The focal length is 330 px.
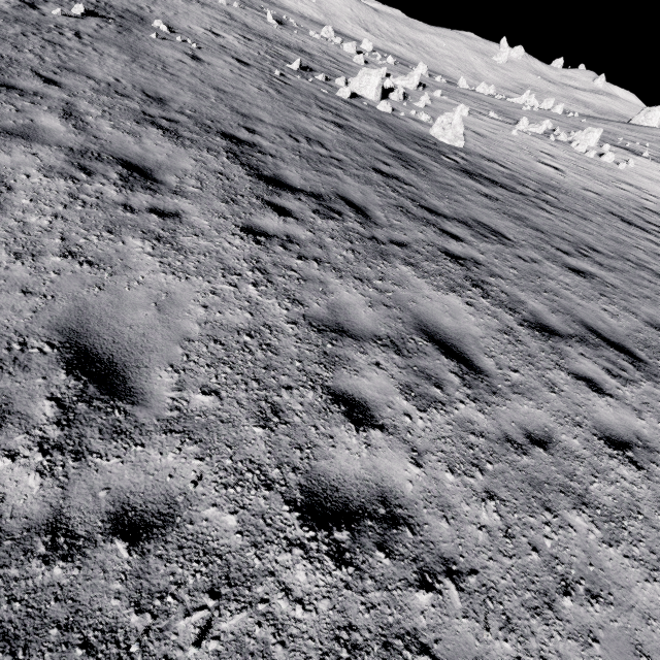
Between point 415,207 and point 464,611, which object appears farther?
point 415,207

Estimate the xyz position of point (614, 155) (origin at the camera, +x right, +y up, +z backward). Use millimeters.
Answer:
(19492, 11992, -22641)

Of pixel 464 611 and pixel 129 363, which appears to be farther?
pixel 129 363

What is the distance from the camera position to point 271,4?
47.6m

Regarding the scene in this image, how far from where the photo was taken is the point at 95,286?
3.49 metres

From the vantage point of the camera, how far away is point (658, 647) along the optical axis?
2.68 meters

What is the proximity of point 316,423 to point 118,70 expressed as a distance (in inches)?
429

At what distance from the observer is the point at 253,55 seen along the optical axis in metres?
16.6

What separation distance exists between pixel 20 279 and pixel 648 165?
36311mm

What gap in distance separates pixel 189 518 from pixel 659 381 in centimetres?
768

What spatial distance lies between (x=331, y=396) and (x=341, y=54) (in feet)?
118

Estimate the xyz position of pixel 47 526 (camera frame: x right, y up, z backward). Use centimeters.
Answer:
(-176, -123, -206)

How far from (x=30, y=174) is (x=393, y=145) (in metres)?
11.0

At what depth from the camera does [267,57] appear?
1745cm

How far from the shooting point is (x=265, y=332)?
148 inches

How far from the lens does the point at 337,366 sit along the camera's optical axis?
374 cm

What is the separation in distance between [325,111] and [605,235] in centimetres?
1130

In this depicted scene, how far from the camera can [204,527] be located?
7.55 ft

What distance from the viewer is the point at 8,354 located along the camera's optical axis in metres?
2.72

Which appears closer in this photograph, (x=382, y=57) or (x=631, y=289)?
(x=631, y=289)

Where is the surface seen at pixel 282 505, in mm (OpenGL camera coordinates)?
(-371, -1359, -2551)

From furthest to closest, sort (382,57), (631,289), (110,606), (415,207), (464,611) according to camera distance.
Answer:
(382,57)
(631,289)
(415,207)
(464,611)
(110,606)

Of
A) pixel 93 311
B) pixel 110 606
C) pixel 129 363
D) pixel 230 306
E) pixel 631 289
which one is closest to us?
pixel 110 606
